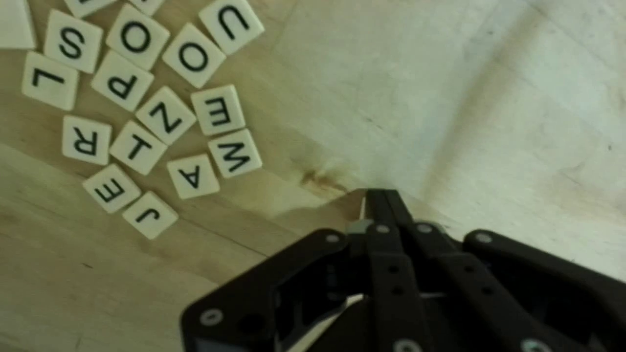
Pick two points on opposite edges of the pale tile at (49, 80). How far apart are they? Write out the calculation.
True size ≈ 1.8 cm
Opposite edges: (42, 101), (57, 62)
Size in pixels = sqrt((57 - 42)^2 + (101 - 62)^2) = 42 px
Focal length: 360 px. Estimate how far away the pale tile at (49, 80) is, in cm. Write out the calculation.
Depth = focal length * true size / size in pixels = 360 * 1.8 / 42 = 15.4 cm
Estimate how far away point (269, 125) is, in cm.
15.8
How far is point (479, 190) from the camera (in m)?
0.175
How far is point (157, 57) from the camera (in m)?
0.144
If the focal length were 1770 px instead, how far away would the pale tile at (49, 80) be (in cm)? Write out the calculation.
Depth = focal length * true size / size in pixels = 1770 * 1.8 / 42 = 75.9 cm
